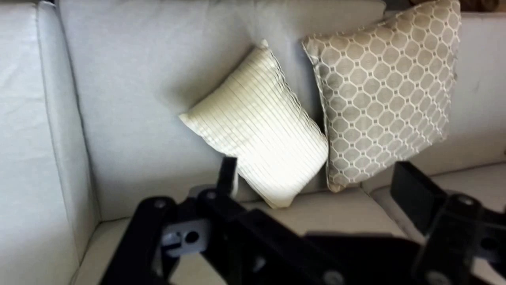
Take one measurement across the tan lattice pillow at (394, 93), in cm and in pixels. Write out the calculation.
Physical size ≈ 40.1 cm
Endpoints: (322, 107), (454, 83)
Apparent size = √((454 - 322)² + (107 - 83)²) = 134 px
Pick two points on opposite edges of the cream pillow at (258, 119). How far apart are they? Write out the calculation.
Physical size ≈ 36.7 cm
Endpoints: (224, 81), (311, 179)
Apparent size = √((311 - 224)² + (179 - 81)²) = 131 px
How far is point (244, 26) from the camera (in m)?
0.76
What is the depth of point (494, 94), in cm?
108.9
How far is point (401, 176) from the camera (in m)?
0.15
